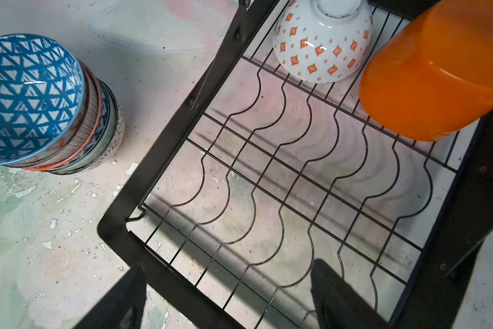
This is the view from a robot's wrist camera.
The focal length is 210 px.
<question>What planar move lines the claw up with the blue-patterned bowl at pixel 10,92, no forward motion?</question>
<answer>left by 0.218 m, up by 0.043 m</answer>
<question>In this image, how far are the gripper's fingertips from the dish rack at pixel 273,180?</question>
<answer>about 0.173 m</answer>
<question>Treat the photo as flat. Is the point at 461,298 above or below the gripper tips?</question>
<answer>below</answer>
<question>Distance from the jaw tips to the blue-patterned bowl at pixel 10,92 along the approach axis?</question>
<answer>about 0.157 m</answer>
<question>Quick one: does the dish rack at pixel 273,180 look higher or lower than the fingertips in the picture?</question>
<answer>higher</answer>
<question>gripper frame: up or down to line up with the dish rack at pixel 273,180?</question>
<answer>down</answer>
